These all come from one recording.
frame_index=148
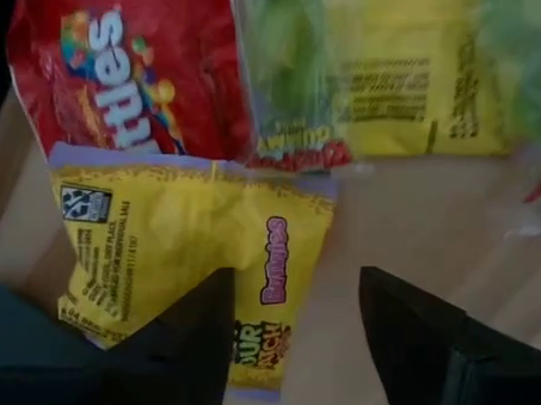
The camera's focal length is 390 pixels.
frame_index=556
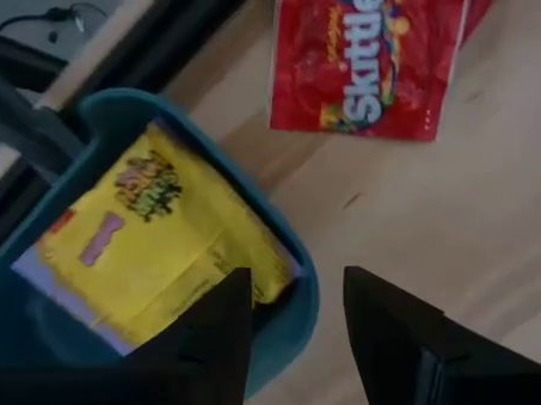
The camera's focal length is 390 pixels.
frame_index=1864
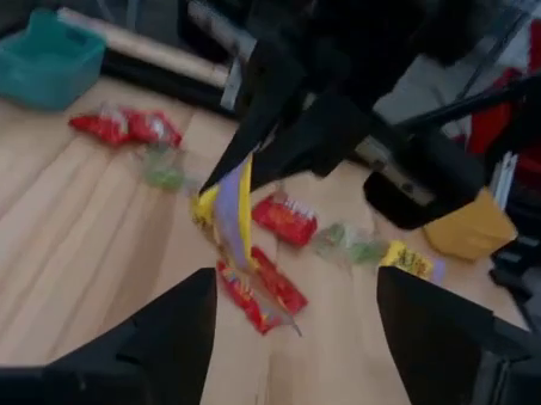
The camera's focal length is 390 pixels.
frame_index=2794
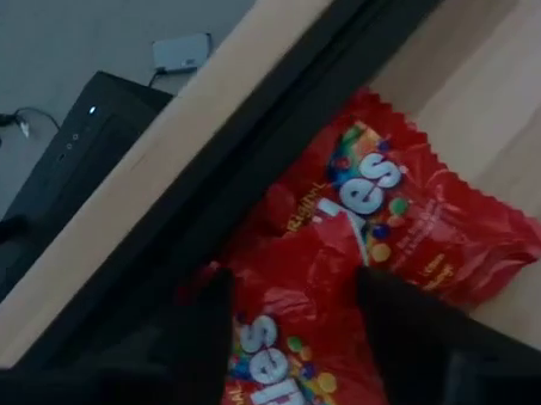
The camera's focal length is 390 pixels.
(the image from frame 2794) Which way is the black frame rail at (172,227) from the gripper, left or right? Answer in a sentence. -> The answer is left.
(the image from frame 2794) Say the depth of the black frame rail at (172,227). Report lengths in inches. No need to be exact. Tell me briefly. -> Around 4 inches.
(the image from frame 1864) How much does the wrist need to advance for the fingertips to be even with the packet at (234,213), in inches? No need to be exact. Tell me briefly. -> Roughly 2 inches ahead of the tips.
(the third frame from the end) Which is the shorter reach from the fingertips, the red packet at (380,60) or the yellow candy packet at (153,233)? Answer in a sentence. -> It would be the yellow candy packet.
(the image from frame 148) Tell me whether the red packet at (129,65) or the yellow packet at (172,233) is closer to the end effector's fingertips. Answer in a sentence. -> The yellow packet is closer.
